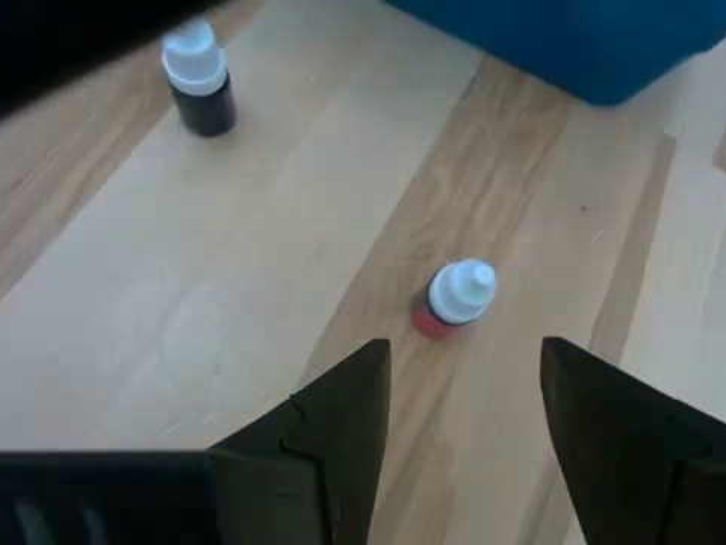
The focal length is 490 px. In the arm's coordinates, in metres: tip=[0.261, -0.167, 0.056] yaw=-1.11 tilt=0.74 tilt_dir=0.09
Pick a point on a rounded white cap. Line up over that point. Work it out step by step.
Rounded white cap: at (457, 297)
Where the gripper would land: (395, 392)
Offset right in the picture ≈ 0.008 m
Offset up in the picture ≈ 0.024 m
Picture right, in the arm's axes = (cos(yaw), sin(yaw)) = (cos(-1.11), sin(-1.11)) = (0.445, -0.896)
Picture up, in the arm's axes = (-sin(yaw), cos(yaw)) = (0.896, 0.445)
Move = offset right · picture right + offset up · picture up = 0.008 · (0.445, -0.896) + 0.024 · (0.896, 0.445) = (0.025, 0.004) m
Goal = tip + move = (0.261, -0.167) + (0.025, 0.004) = (0.286, -0.163) m
Length of the move = √(0.025² + 0.004²) = 0.025 m
Lined up to begin with (within 0.02 m)? 0.025 ≥ 0.02, so no
